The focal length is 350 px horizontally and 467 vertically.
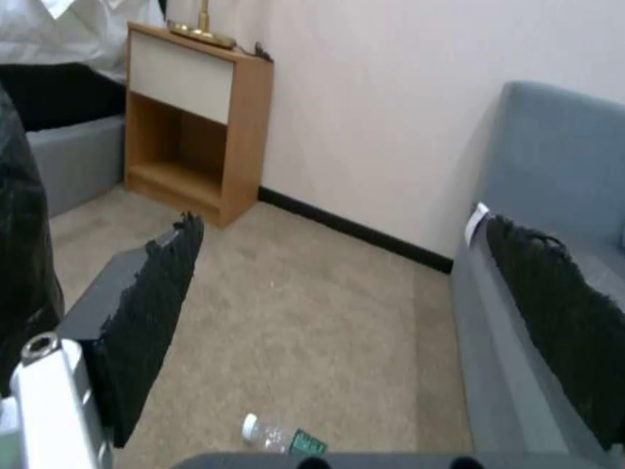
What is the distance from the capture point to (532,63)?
1.134m

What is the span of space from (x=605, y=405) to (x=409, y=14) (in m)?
1.312

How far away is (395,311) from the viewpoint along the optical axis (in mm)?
1074

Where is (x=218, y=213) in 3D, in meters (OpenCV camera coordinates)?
(-0.328, -0.056, 1.216)

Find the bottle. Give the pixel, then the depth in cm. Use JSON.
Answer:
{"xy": [282, 437], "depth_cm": 62.5}

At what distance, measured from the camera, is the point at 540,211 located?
41.98 inches

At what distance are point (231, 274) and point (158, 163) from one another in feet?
1.945

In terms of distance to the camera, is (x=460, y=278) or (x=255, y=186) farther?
(x=255, y=186)

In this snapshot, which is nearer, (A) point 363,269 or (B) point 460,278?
(B) point 460,278

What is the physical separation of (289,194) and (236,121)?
1.263 feet

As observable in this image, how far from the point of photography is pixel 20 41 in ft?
2.825

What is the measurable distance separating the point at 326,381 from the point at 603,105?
39.40 inches

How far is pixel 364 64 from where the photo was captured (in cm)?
128.5

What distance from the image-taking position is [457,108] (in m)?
1.232

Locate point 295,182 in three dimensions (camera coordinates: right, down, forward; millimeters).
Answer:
(-71, -166, 1460)

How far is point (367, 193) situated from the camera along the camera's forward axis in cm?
139.2

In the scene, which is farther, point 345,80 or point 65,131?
point 345,80

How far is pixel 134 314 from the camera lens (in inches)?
3.23
